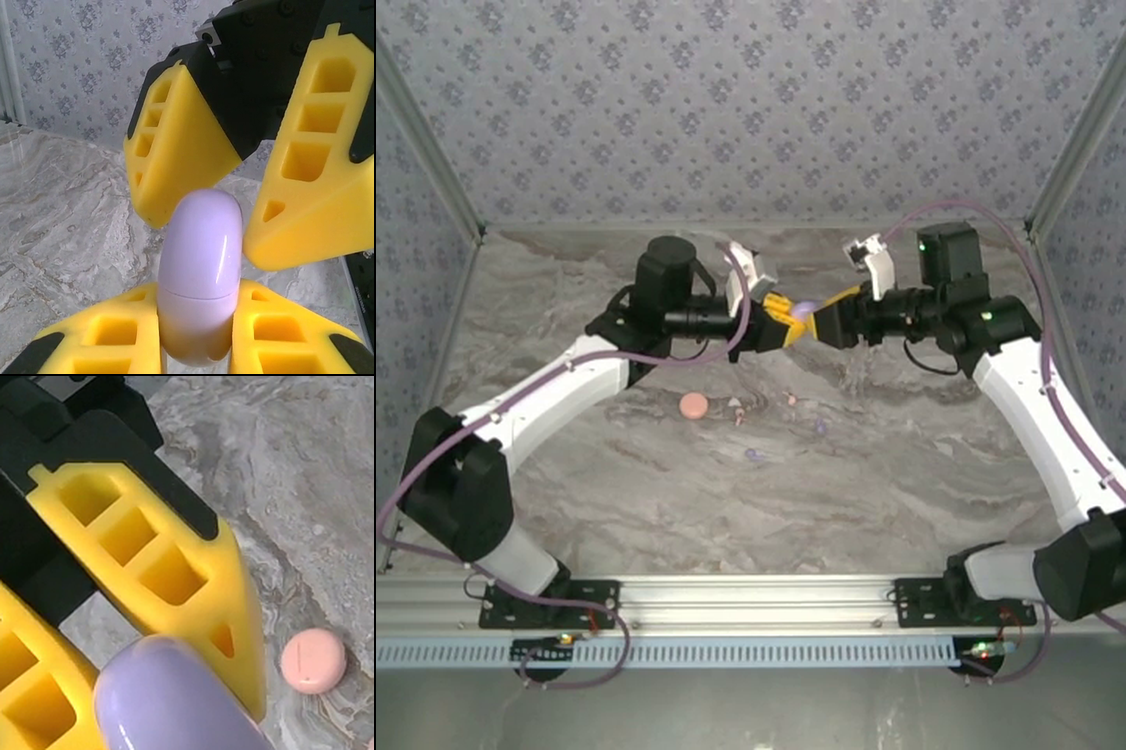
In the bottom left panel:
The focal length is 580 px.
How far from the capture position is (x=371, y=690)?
1.285 feet

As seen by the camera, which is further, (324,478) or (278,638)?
(324,478)

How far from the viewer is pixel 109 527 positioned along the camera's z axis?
117 mm

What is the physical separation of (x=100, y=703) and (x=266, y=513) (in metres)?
0.46

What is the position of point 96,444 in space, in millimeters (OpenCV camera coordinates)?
(-19, -25, 125)

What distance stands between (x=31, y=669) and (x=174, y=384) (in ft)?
2.23

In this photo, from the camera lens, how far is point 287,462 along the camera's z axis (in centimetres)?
55.6

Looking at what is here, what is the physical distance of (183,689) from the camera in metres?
0.09

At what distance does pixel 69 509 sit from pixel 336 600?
0.36m

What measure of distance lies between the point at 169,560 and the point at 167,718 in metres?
0.04

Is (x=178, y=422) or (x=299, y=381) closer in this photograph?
(x=299, y=381)

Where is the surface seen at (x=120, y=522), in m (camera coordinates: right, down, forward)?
(-0.013, -0.008, 0.118)

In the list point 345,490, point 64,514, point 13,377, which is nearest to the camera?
point 64,514

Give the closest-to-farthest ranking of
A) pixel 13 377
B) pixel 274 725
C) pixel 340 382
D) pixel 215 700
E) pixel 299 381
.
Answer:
1. pixel 215 700
2. pixel 13 377
3. pixel 274 725
4. pixel 340 382
5. pixel 299 381

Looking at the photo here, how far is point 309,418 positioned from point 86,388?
1.486 feet

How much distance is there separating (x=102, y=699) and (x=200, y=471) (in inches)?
21.32

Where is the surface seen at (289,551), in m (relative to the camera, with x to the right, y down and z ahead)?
(0.090, -0.010, 0.498)

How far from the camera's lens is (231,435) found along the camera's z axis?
0.62 metres

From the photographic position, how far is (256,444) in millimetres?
594

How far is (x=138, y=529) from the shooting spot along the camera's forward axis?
0.391 ft

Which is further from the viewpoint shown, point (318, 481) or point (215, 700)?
point (318, 481)

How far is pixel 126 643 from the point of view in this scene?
0.55 metres

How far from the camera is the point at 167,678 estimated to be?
9.1 cm
